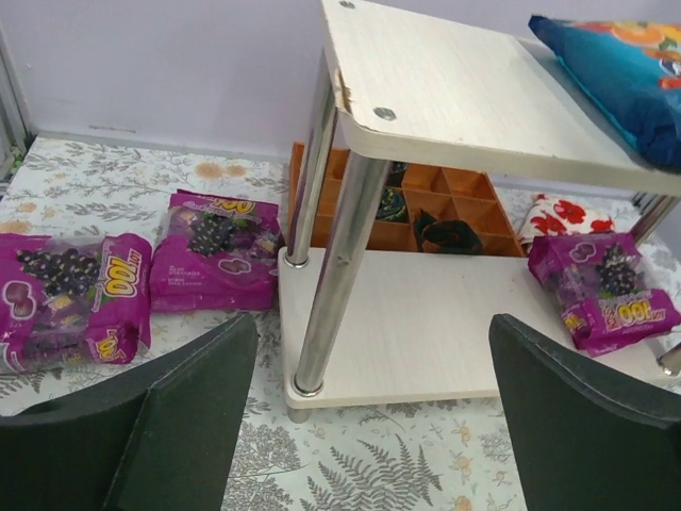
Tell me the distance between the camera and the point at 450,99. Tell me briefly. Estimated at 27.1 cm.
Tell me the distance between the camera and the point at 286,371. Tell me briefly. Estimated at 43.9 cm.
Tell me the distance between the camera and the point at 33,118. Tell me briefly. Estimated at 71.6 cm.
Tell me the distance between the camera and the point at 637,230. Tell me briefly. Estimated at 58.7 cm.
